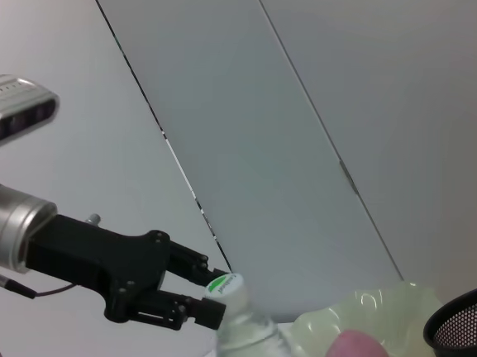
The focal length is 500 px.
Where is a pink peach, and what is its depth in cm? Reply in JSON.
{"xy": [355, 350], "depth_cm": 48.6}
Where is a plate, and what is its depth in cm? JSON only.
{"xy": [387, 311], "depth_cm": 57.3}
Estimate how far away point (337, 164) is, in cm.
63.3
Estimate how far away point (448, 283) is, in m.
0.571
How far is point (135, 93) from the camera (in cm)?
95.7
